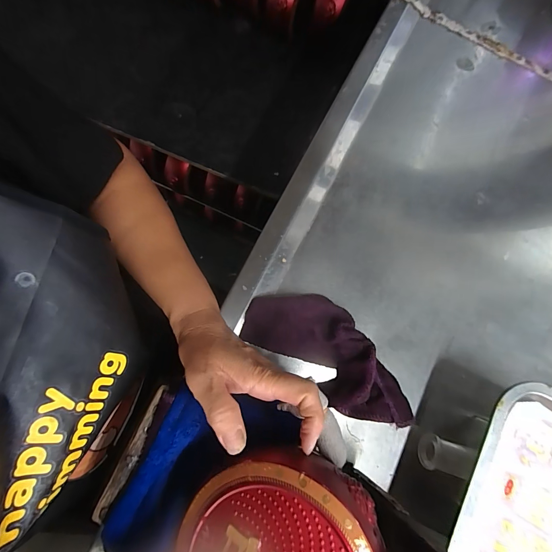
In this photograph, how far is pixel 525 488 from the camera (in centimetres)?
29.1

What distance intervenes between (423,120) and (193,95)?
42.8 cm

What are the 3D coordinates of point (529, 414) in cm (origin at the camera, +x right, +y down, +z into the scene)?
(22.0, 12.1, 29.6)

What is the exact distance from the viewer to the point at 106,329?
0.230 metres

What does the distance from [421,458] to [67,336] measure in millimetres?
331

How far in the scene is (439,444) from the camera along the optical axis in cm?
31.3

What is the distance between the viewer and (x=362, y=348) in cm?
31.3

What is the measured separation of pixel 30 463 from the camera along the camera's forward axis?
198 millimetres

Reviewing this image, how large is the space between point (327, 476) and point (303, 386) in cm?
5.8

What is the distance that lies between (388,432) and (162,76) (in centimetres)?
73.5

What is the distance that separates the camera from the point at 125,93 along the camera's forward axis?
63.1 cm

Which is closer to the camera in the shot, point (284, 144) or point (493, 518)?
point (493, 518)

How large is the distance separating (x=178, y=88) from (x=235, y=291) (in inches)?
20.32

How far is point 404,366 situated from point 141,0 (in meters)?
0.879

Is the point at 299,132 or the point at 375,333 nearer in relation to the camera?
the point at 375,333

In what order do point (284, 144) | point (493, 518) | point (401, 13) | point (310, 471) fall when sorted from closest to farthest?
point (310, 471), point (493, 518), point (401, 13), point (284, 144)

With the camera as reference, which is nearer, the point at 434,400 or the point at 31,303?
the point at 31,303

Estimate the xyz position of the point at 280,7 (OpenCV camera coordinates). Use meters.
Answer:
(0.005, -0.496, 0.574)

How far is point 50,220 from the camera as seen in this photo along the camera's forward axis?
182mm

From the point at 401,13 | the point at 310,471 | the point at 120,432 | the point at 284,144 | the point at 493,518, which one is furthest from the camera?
the point at 284,144

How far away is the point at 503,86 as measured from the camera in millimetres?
477

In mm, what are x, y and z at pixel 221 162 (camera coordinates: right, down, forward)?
(-107, -221, 597)

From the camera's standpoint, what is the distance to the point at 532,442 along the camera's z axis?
29.7cm
